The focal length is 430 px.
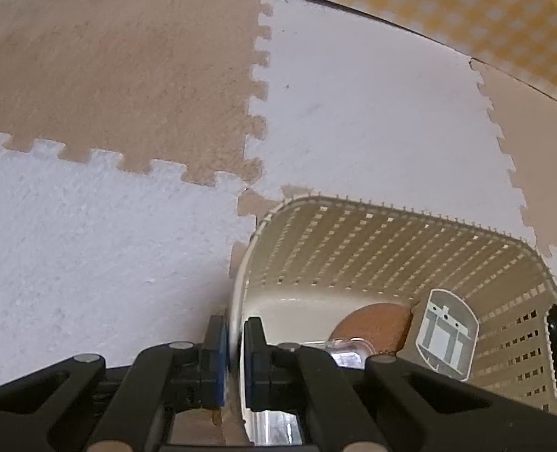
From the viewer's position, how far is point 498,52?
19.84 inches

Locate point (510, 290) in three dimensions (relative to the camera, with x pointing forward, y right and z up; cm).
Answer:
(24.9, 15.1, -4.1)

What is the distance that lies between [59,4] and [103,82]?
13.9cm

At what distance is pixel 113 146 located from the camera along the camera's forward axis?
29.5cm

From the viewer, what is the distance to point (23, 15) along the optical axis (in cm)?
33.9

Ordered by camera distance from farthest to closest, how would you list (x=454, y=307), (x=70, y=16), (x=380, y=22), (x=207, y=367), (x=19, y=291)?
(x=380, y=22) > (x=70, y=16) > (x=454, y=307) > (x=19, y=291) > (x=207, y=367)

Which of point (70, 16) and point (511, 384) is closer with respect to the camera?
point (511, 384)

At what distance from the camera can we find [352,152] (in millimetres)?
360

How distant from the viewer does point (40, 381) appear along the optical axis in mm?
72

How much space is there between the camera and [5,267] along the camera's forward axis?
0.748 ft

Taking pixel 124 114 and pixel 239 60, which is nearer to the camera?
pixel 124 114

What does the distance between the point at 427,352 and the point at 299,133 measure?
20.0 cm

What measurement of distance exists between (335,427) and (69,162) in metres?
0.274

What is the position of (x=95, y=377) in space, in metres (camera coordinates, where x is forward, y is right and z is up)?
(0.080, -0.037, -0.032)

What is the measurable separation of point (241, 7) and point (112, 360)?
1.251 ft

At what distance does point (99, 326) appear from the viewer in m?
0.231

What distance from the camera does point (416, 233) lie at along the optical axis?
229mm
